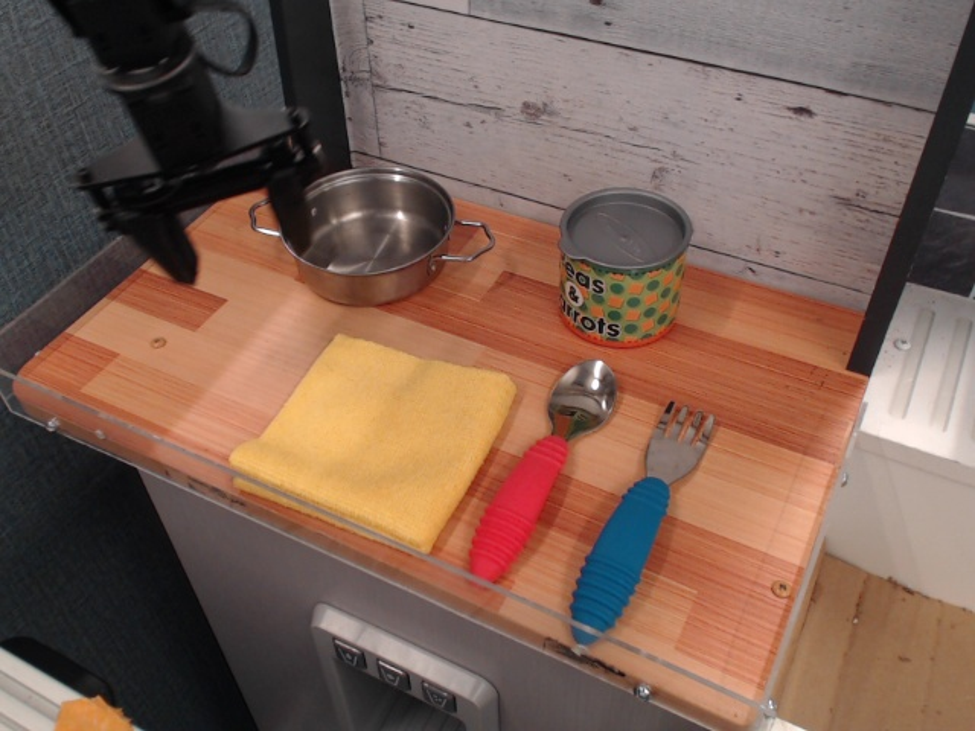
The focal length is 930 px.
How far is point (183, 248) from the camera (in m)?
0.438
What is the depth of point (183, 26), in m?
0.368
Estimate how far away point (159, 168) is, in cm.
39.0
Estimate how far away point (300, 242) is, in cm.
43.5
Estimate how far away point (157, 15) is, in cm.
34.1
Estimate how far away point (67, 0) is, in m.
0.331
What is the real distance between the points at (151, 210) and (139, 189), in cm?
1.3
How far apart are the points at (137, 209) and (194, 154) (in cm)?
3.7
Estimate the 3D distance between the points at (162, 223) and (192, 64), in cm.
8.2
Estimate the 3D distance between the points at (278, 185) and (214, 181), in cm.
2.9
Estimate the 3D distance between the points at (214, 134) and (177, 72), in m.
0.035
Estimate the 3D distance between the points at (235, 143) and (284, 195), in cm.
3.0
